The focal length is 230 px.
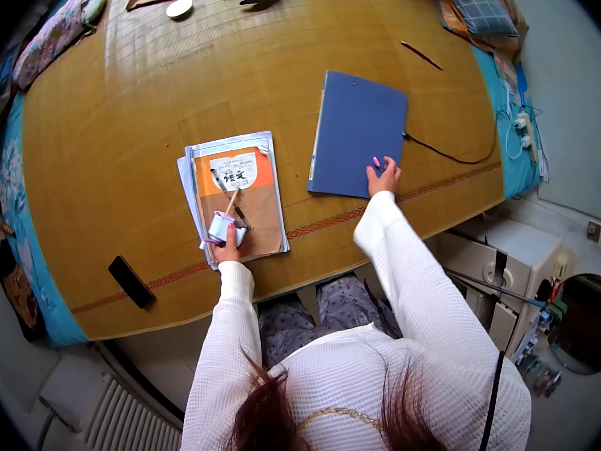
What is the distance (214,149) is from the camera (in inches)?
19.08

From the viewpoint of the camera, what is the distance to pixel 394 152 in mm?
544

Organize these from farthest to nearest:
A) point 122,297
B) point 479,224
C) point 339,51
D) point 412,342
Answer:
1. point 479,224
2. point 122,297
3. point 339,51
4. point 412,342

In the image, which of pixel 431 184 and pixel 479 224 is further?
pixel 479 224

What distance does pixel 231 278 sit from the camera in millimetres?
424

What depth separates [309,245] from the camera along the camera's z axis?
1.940 feet

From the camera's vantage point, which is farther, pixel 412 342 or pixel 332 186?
pixel 332 186

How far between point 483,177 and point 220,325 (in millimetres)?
909

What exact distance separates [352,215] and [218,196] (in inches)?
13.08

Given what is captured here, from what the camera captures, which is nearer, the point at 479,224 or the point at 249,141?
the point at 249,141

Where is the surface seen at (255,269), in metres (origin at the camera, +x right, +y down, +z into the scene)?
(-0.118, 0.116, 0.597)

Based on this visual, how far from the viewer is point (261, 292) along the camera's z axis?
0.610 m

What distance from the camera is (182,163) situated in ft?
1.577

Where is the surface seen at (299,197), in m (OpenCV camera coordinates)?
(-0.004, -0.068, 0.557)

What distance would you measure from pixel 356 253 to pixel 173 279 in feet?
1.659

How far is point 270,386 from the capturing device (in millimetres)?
167

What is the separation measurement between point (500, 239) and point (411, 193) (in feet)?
2.660

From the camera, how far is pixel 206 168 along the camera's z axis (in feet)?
1.600

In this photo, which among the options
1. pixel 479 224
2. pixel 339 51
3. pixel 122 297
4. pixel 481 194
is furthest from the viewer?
pixel 479 224

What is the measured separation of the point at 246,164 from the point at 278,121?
0.417 feet

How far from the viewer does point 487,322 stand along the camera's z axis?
97.4 cm

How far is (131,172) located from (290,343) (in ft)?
1.840

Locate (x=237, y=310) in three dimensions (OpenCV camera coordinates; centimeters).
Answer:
(-11.7, 15.5, 39.3)
